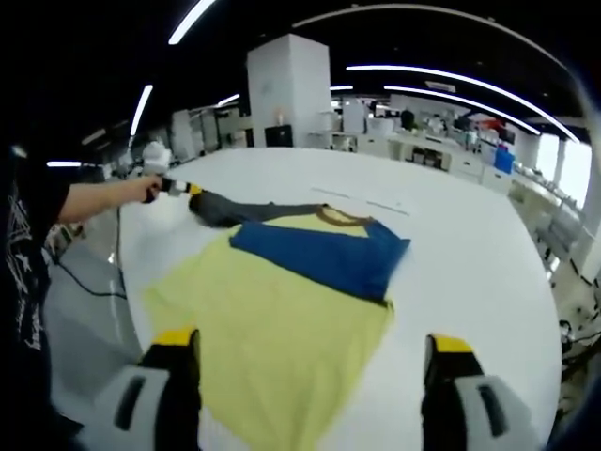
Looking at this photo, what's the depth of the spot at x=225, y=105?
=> 4.934 m.
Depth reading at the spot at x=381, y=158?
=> 0.964 m.
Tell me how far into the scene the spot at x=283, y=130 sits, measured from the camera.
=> 2.459 m.
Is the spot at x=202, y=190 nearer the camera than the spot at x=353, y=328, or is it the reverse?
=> The spot at x=353, y=328.
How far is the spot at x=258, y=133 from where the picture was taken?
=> 2.911 m.
